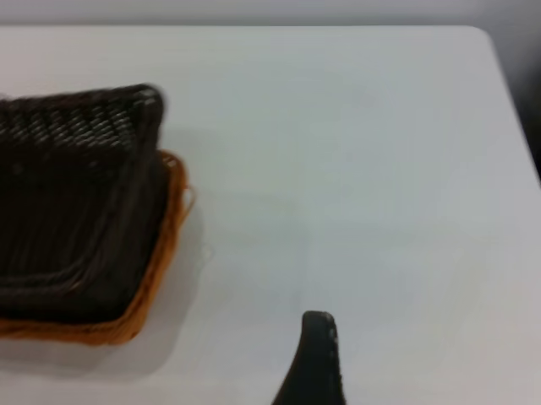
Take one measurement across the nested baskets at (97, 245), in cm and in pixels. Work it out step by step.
Physical size ≈ 21.9 cm
Endpoints: (97, 89), (97, 344)
Size in the image = 344 - 89 = 255 px
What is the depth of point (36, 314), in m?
0.391
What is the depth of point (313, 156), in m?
0.584
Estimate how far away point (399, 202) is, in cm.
54.7
